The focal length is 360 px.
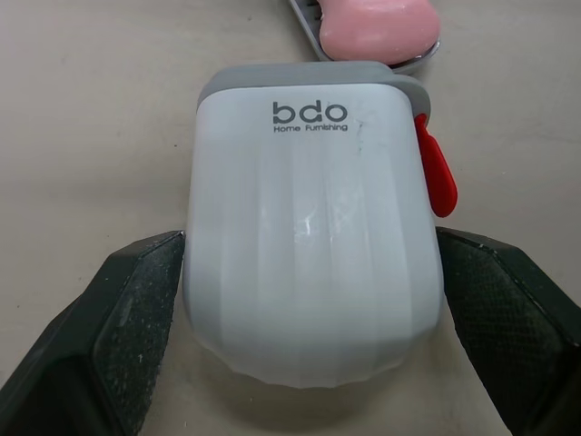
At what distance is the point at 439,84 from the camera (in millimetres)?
145

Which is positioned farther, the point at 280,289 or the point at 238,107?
the point at 238,107

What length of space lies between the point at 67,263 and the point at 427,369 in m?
0.11

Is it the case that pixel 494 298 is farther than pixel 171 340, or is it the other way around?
pixel 171 340

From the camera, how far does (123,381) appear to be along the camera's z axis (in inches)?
2.40

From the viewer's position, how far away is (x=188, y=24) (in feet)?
0.56

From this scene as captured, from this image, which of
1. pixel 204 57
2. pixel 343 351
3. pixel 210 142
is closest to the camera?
pixel 343 351

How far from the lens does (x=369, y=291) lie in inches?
2.89

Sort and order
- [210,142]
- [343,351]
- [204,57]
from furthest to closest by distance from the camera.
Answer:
1. [204,57]
2. [210,142]
3. [343,351]

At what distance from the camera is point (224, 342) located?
7.4 centimetres

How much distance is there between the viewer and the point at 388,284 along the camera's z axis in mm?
74

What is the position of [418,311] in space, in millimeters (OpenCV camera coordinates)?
(26, 19, 73)

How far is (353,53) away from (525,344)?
11.2cm

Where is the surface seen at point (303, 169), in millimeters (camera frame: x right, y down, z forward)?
(3, -12, 85)

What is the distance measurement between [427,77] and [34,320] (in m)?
0.17

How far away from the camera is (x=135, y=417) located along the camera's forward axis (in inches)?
2.54

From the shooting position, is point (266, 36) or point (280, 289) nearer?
point (280, 289)

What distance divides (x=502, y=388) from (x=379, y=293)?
3.0 cm

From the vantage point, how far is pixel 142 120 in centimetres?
14.2

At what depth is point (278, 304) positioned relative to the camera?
7.2 cm

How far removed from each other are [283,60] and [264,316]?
121 millimetres

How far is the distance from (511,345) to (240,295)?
5.4 cm

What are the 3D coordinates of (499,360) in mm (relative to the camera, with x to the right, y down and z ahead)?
(42, 29, 71)
